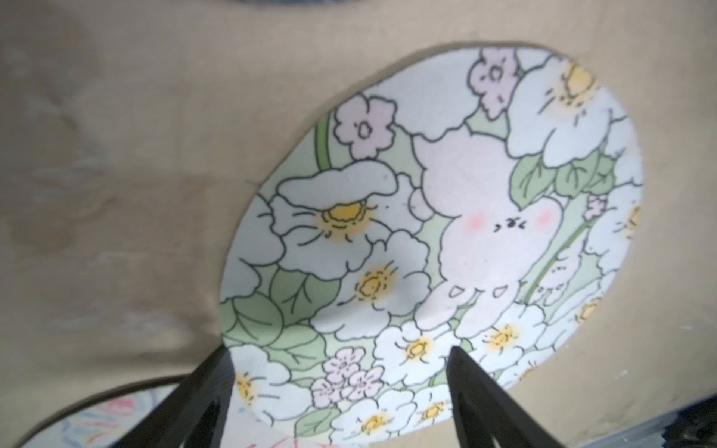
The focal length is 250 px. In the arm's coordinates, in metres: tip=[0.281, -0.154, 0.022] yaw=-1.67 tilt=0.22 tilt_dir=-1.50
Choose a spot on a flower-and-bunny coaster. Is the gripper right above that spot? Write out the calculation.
Flower-and-bunny coaster: pixel (427, 240)
Going straight down, the gripper lands at: (347, 347)
Offset right in the image ≈ 0.028 m
Offset up in the image ≈ 0.043 m
Image right, in the arm's axes = (cos(yaw), sin(yaw)) = (cos(-1.67), sin(-1.67)) = (-0.099, -0.995)
Image up, in the arm's axes = (-sin(yaw), cos(yaw)) = (0.995, -0.099)
Move = offset right · image right + offset up · image up = 0.028 · (-0.099, -0.995) + 0.043 · (0.995, -0.099) = (0.040, -0.032) m
Goal = tip + move = (0.281, -0.154) + (0.040, -0.032) = (0.321, -0.186) m
Length of the move = √(0.040² + (-0.032)²) = 0.051 m
Lined up (within 0.02 m)? 0.051 ≥ 0.02, so no
